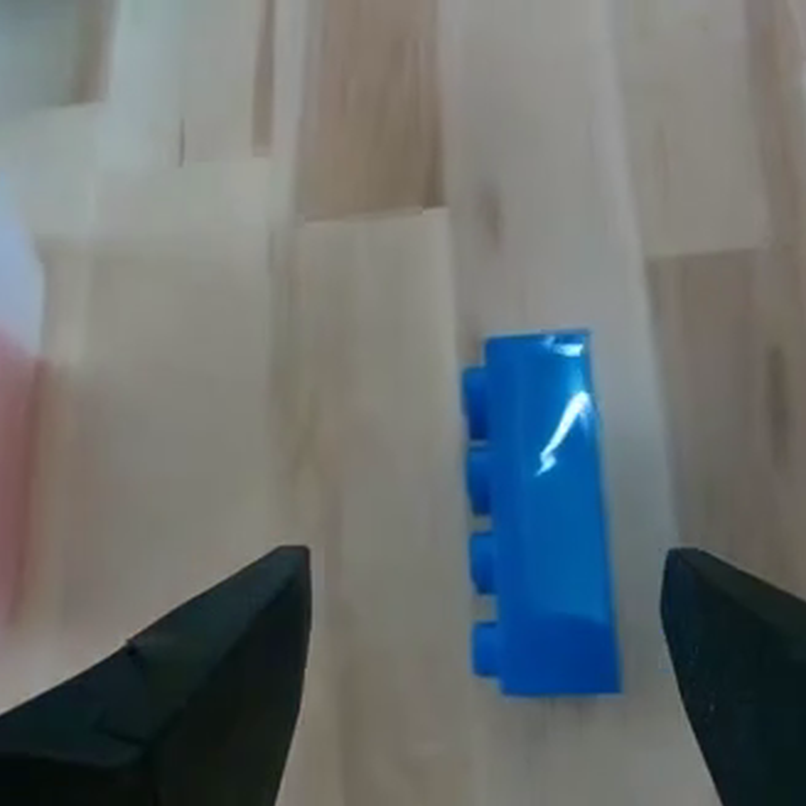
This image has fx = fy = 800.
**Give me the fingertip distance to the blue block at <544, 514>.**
31 millimetres

